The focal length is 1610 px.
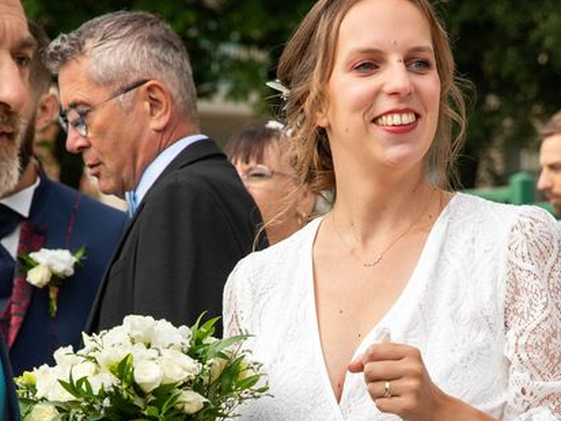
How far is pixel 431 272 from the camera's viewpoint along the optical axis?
3879 mm

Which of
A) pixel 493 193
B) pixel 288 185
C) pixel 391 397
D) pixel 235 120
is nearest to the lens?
pixel 391 397

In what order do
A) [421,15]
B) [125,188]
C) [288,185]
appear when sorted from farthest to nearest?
[288,185]
[125,188]
[421,15]

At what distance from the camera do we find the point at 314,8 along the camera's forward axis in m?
4.22

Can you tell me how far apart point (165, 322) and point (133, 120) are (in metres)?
1.72

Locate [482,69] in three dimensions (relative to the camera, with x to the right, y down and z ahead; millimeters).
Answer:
(2828, -1965, 22351)

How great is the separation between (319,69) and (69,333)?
83.6 inches

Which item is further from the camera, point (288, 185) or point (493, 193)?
point (493, 193)

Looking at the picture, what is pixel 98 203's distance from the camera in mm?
6407

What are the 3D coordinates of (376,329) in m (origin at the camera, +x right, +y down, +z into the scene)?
(0.23, 0.28, 3.84)

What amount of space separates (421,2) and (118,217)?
2.58 metres

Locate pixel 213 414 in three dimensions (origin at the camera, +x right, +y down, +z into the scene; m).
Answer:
(-0.16, 0.48, 3.76)

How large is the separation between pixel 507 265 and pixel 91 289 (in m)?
2.51

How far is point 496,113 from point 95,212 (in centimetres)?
1621

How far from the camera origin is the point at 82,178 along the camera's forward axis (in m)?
20.9

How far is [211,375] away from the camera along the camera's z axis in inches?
150

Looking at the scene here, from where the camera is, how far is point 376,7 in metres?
4.06

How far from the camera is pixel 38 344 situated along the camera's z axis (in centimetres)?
579

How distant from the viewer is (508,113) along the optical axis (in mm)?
21859

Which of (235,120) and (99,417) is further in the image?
(235,120)

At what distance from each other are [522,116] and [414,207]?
717 inches

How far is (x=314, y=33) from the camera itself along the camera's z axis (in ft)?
13.8

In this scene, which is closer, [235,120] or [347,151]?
[347,151]
